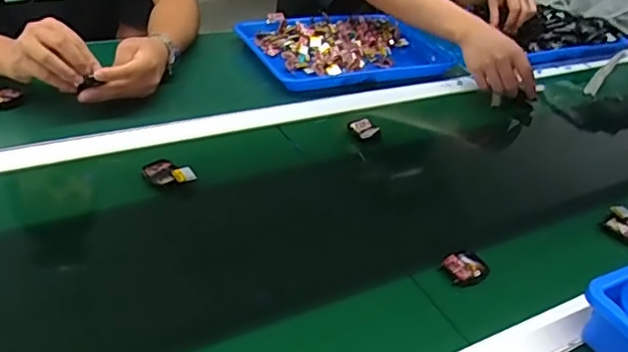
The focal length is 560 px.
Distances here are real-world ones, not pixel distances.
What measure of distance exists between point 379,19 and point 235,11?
1.79m

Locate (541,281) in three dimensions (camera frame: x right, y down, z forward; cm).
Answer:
(29.2, 13.6, 72.1)

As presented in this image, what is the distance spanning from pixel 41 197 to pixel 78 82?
0.52 meters

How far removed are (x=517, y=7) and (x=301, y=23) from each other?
0.42 m

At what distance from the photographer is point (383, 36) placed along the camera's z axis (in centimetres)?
101.2

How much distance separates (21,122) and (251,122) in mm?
304

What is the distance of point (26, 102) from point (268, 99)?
0.33 m

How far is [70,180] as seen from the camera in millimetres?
1125

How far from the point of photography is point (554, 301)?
0.71 metres

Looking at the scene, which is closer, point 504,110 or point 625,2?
point 504,110

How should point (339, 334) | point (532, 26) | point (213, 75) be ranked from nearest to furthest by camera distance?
1. point (339, 334)
2. point (213, 75)
3. point (532, 26)

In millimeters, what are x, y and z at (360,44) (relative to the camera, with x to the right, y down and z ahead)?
(81, -227, 968)

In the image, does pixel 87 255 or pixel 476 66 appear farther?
pixel 87 255

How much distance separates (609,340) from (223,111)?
574 mm

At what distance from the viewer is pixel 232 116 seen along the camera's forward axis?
821 millimetres

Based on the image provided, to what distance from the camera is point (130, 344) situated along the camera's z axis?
123.4cm

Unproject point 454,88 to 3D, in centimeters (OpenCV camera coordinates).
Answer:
(22.8, -14.2, 90.8)

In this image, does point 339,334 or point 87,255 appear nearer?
point 339,334

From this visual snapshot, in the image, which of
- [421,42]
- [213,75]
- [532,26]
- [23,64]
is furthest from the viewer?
[532,26]

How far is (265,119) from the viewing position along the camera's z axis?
2.740ft

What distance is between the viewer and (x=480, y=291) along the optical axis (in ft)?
2.51

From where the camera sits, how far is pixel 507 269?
747 mm

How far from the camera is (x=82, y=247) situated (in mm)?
1167
